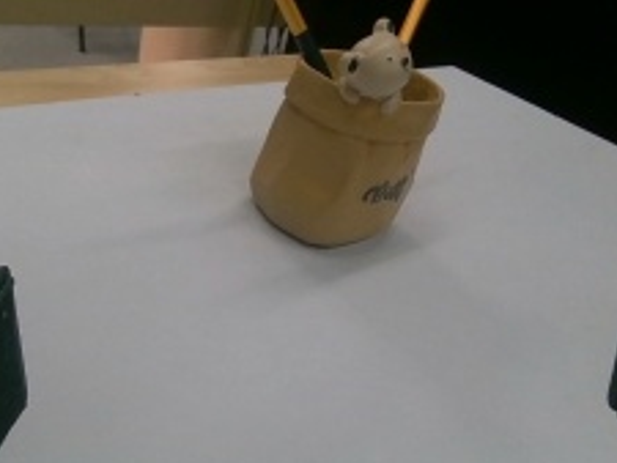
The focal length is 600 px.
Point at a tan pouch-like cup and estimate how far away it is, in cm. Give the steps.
Position in the image: (333, 171)
Endpoints: (273, 124), (412, 175)
Apparent span = √((412 - 273)² + (175 - 124)²) = 148 px
True span ≈ 7.2 cm
Distance from the camera = focal length × true span / apparent span = 600 × 7.2 / 148 = 29.2 cm
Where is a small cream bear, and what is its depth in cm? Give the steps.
Position in the image: (377, 61)
Endpoints: (350, 103), (404, 45)
Apparent span = √((404 - 350)² + (103 - 45)²) = 79 px
True span ≈ 3.1 cm
Distance from the camera = focal length × true span / apparent span = 600 × 3.1 / 79 = 23.5 cm
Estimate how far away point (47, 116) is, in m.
0.34
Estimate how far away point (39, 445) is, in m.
0.18
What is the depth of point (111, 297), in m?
0.24
